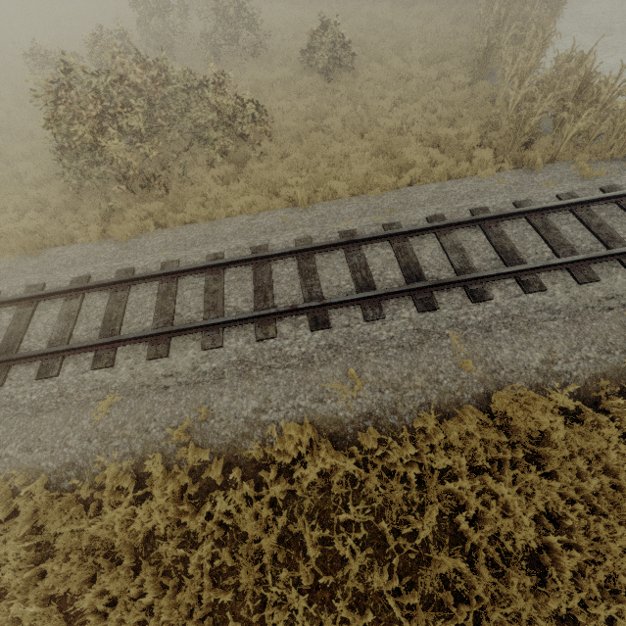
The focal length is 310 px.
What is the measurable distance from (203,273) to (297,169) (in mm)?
4835

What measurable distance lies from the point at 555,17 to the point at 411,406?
17.4 metres

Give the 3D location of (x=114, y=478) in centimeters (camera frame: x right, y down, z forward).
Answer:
(-324, 270, 511)

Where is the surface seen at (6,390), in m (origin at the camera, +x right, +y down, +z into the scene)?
(-5.66, 1.43, 5.78)

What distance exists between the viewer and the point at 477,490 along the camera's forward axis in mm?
4798

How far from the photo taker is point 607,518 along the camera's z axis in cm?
457

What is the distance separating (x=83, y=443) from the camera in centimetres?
528

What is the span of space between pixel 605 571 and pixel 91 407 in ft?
27.1

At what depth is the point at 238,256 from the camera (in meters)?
7.18

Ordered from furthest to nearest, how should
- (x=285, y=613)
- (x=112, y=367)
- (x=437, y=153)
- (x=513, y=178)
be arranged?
(x=437, y=153) → (x=513, y=178) → (x=112, y=367) → (x=285, y=613)

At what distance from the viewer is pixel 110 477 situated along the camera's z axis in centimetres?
502

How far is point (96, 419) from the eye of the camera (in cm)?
540

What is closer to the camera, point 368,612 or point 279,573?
point 368,612

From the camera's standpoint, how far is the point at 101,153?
829cm

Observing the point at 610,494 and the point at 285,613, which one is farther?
the point at 610,494

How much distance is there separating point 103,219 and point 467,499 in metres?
10.8

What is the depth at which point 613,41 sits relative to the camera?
1366 cm

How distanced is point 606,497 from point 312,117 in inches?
490

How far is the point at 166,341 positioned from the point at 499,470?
6.19m

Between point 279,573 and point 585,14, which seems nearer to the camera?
point 279,573

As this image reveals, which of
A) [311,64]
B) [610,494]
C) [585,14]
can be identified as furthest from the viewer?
[585,14]

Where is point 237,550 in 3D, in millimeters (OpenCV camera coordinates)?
(-1138, 3576, 4735)

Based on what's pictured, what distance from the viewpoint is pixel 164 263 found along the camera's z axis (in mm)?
7184
